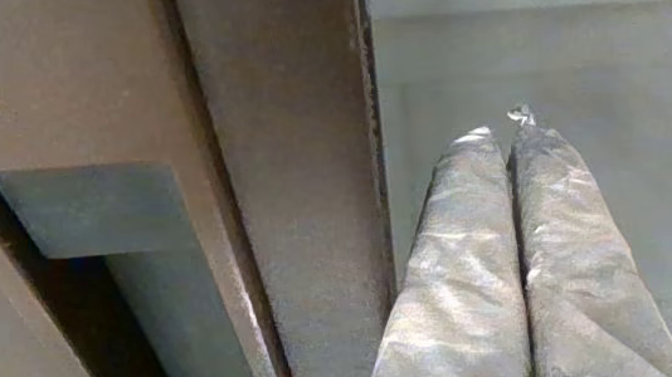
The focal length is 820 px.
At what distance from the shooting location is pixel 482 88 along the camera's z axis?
1.61m

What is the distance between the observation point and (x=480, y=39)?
1708 mm

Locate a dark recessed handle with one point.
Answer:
(127,326)

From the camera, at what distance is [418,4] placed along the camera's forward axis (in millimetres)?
1778

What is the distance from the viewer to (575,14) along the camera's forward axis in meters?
1.74
